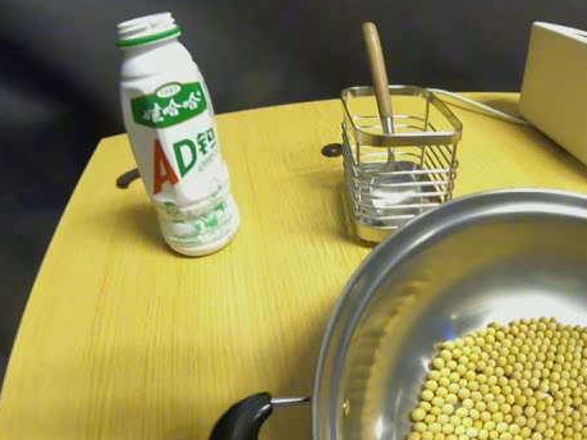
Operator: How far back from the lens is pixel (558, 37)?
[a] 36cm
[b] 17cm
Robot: [a] 36cm
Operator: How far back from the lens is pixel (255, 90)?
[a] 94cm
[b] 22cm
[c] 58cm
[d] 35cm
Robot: [c] 58cm
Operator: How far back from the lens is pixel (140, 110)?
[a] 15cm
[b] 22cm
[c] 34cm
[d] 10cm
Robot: [b] 22cm
